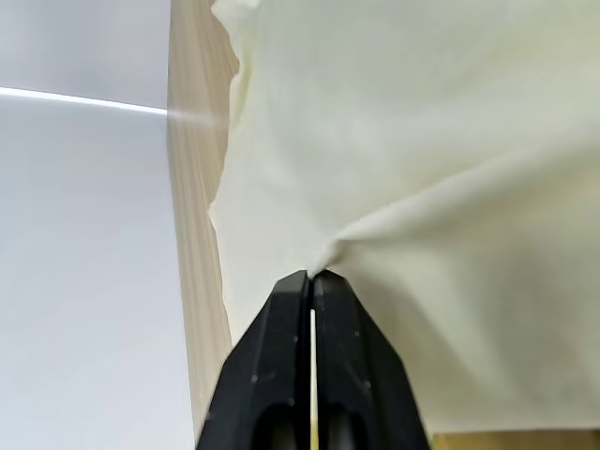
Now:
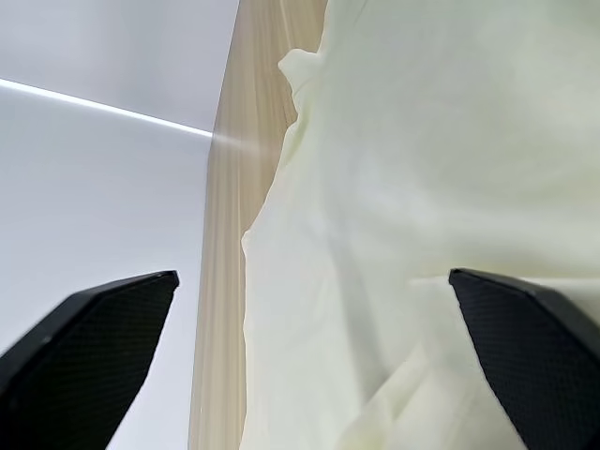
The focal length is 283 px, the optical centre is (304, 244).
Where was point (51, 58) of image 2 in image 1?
out of view
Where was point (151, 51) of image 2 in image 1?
[88, 27]
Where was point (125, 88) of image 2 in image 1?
[66, 72]
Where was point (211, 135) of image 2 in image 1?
[166, 112]
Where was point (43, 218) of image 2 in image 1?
[5, 223]
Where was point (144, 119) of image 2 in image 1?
[94, 104]
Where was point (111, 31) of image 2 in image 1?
[41, 12]
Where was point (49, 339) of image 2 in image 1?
on the gripper
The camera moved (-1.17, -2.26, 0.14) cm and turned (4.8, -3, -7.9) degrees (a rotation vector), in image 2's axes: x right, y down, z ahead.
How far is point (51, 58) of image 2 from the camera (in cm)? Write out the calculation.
Match in image 1: out of view, so can't triangulate
Estimated depth ~ 72.3 cm
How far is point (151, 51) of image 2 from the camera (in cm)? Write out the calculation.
Match in image 1: (88, 27)
Lens distortion: small
Corrected for the turn = (88, 27) rotated by (-4.8, 3, 7.9) degrees = (149, 45)
Disparity in y = 45 - 51 = -6 px, too small to triangulate
Estimated depth ~ 74.3 cm
